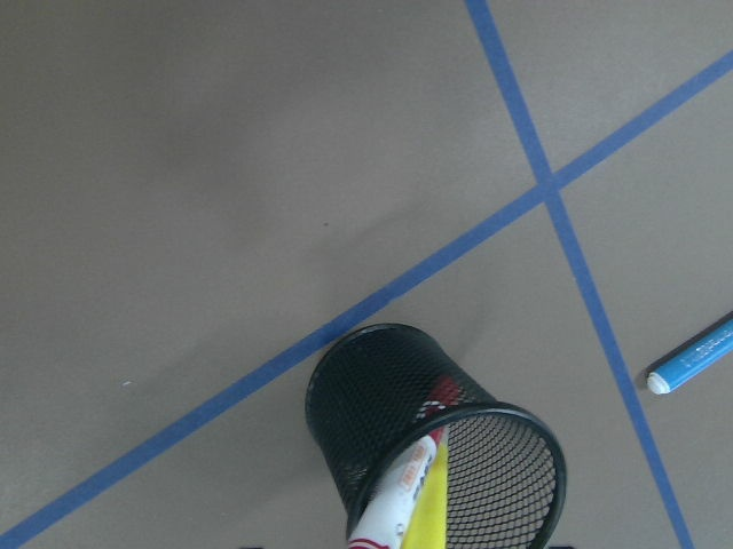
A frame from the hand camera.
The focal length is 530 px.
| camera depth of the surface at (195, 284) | 24.1cm. |
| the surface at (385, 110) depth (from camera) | 24.7cm. |
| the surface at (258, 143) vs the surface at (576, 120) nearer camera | The surface at (258, 143). |
